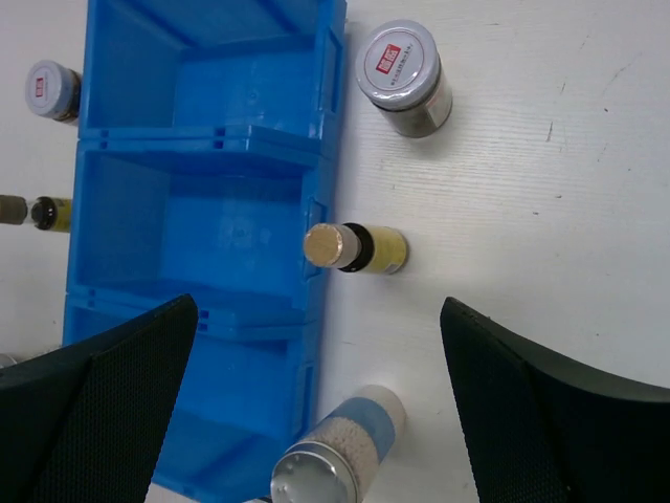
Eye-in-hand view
**Question:** Estimate the cylinder at pixel column 401, row 78's real width, not how big it looks in the image. I need it in cm.
**Answer:** 5.8

**Question:** Need depth of the cylinder at pixel column 401, row 78 from the camera. I need it in cm.
**Answer:** 29.5

**Question:** Find the distance between the yellow label at pixel column 64, row 204 and the camera. I need it in cm.
**Answer:** 43.5

